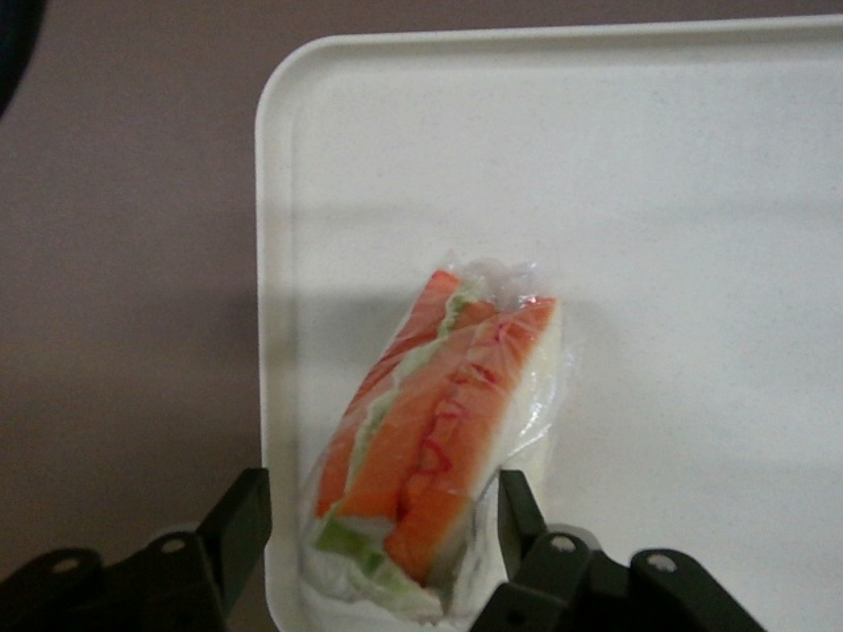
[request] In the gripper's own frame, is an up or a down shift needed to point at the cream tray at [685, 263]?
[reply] up
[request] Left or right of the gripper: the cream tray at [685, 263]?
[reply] right
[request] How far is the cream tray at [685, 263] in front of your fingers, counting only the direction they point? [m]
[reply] roughly 0.038 m
